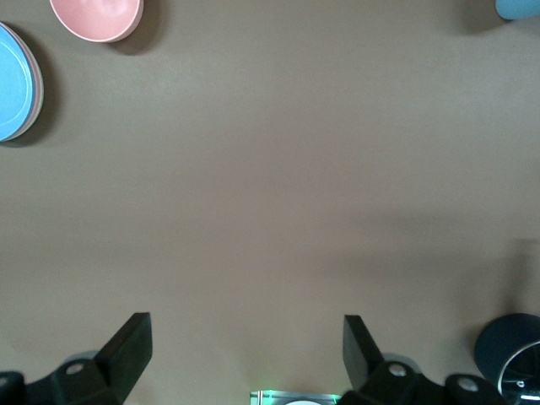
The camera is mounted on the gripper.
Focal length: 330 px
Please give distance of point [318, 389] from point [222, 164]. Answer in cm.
49.7 cm
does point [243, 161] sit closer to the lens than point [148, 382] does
yes
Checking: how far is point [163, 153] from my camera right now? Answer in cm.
57.0 cm
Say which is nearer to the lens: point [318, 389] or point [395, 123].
point [395, 123]
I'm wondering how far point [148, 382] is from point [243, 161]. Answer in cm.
50.9 cm
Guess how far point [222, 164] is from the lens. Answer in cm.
56.8 cm
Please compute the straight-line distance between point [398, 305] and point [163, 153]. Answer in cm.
51.6 cm
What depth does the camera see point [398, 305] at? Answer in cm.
61.6 cm
